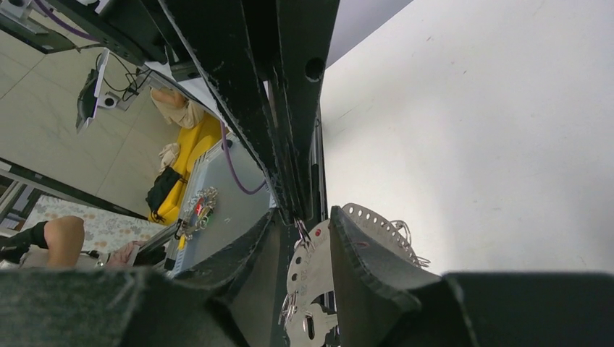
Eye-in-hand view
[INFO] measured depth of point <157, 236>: 96.3 centimeters
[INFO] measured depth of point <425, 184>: 41.5 centimeters
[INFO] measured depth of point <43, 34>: 69.1 centimeters
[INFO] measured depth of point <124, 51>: 37.9 centimeters
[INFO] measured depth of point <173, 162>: 278.5 centimeters
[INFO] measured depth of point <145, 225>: 245.1 centimeters
